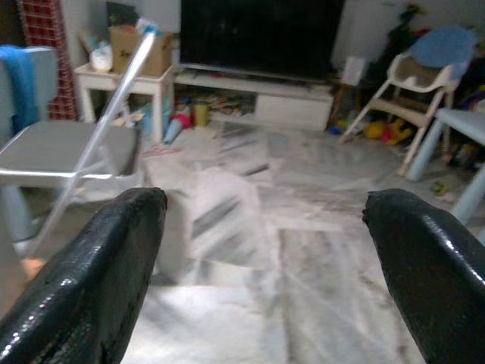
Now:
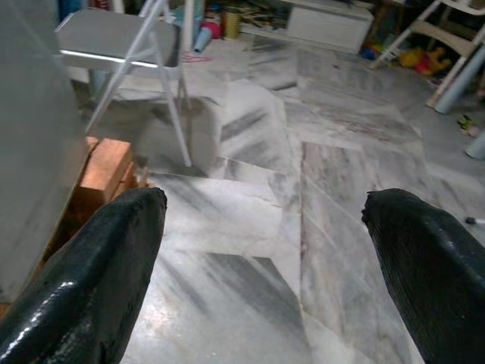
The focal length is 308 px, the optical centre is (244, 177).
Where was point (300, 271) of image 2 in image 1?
out of view
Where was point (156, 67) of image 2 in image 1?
[109, 177]
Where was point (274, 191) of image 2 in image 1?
[252, 293]
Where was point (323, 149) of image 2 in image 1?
[301, 234]
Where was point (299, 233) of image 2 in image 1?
[285, 347]
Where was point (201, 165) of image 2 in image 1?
[170, 271]
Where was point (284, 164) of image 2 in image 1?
[262, 258]
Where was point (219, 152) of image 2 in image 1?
[189, 252]
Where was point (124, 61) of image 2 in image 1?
[74, 176]
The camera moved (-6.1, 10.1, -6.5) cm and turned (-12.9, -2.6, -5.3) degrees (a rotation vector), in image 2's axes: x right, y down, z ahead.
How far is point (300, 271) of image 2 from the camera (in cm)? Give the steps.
In image 1: out of view, so can't triangulate
Estimated depth: about 93.7 cm
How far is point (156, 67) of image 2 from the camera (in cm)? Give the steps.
In image 1: (109, 177)
Lens distortion: small
Corrected for the turn = (109, 177) rotated by (12.9, 2.6, 5.3) degrees = (125, 95)
Parallax in x = 125 - 156 = -31 px
Pixels from centre = 125 - 244 = -119 px
Depth = (focal length * move right - pixels from centre * move ahead) / parallax = (308 * (-6.1) - (-119) * (-6.5)) / (-31) = (-1878.8 - 773.5) / (-31) = -2652.3 / (-31) = 85.6 cm
